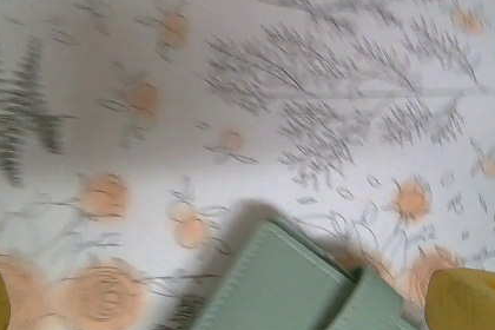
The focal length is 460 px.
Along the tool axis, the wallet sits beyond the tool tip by 0.05 m.
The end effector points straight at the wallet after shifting 0.02 m to the right and 0.08 m down.
